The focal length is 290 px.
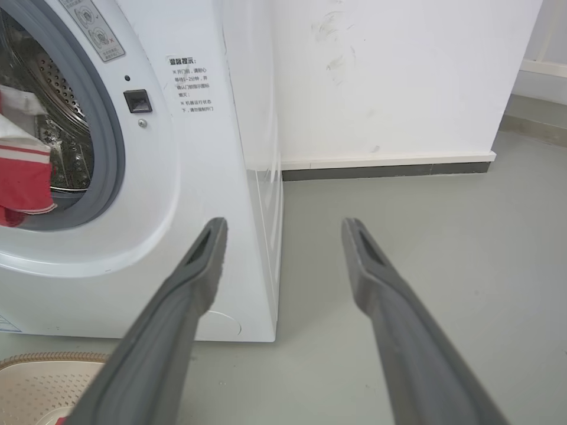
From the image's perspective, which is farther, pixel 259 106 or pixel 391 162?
pixel 391 162

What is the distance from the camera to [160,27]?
0.226 metres

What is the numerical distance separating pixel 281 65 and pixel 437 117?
1.565 ft

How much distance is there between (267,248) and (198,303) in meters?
0.381

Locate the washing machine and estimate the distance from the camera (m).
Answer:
(198,177), 0.317 m

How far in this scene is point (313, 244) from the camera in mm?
781

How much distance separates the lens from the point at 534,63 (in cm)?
108.3

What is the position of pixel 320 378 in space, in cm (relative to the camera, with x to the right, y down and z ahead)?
(6.6, 29.8, 52.5)

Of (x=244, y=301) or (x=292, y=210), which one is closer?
(x=244, y=301)

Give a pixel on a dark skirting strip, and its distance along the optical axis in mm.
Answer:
(387, 171), 970 mm

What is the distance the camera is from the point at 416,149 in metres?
0.918

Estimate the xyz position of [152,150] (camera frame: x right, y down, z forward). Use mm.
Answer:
(-145, -69, 319)

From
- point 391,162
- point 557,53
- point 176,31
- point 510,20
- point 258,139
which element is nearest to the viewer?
point 176,31

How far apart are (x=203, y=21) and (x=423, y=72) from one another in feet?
2.421

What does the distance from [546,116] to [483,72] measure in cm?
59.7

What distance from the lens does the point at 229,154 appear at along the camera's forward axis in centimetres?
29.8

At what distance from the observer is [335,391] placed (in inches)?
19.95

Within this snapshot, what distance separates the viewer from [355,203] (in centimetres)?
89.3

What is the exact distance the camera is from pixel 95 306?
0.497 metres

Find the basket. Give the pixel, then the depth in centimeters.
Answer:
(20, 383), 44.2 centimeters
